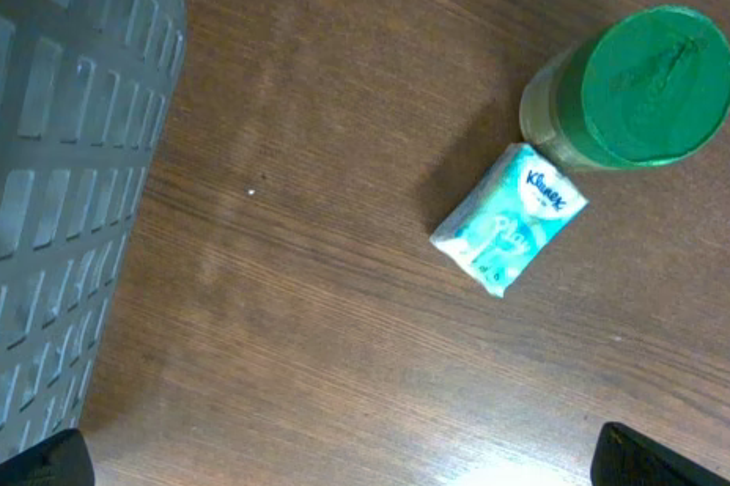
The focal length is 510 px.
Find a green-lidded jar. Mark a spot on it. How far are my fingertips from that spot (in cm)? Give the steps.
Where the fingertips would meet: pixel (340, 455), depth ≈ 9.5 cm
Green-lidded jar: pixel (625, 103), depth ≈ 21.6 cm
Ahead = object depth − fingertip depth = 21.6 − 9.5 = 12.1 cm
Right of the fingertips ≈ 12.1 cm
Down from the fingertips ≈ -10.7 cm
Distance = √(ahead² + right² + down²) = √(12.1² + 12.1² + (-10.7)²) = 20.2 cm
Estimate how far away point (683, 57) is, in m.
0.21
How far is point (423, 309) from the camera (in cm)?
32.2
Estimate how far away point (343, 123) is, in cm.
30.2
